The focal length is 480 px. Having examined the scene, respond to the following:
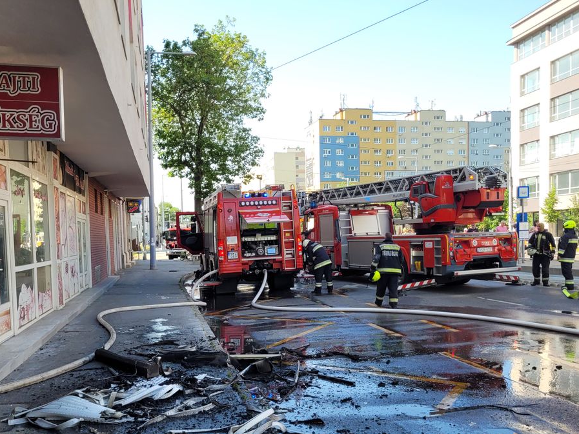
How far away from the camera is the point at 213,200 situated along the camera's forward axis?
1282cm

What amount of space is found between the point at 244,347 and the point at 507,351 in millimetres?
3348

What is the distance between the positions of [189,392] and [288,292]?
8762 mm

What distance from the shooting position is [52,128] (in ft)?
15.1

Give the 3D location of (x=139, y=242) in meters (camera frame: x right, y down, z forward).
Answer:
(-16.57, 2.86, 51.41)

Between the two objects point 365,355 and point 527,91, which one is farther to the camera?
point 527,91

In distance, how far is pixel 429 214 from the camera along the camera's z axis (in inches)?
504

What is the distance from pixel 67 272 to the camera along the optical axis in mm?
9530

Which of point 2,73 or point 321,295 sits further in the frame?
point 321,295

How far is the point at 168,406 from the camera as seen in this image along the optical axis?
3890 mm

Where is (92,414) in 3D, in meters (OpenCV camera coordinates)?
(-1.52, 1.52, 3.56)

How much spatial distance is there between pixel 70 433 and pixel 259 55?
89.6 ft

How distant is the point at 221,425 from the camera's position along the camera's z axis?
11.5 ft

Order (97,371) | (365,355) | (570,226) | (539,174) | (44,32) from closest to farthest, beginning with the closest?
(44,32)
(97,371)
(365,355)
(570,226)
(539,174)

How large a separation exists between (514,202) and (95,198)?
3925 cm

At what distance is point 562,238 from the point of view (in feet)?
38.0

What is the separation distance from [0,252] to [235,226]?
6735 mm

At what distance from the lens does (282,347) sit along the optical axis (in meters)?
6.44

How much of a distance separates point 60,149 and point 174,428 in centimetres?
765

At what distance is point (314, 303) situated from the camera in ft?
34.8

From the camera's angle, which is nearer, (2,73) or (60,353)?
(2,73)

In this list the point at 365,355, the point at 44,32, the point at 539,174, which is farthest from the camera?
the point at 539,174

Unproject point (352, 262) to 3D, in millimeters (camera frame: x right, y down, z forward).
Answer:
(1942, 1427, 15014)
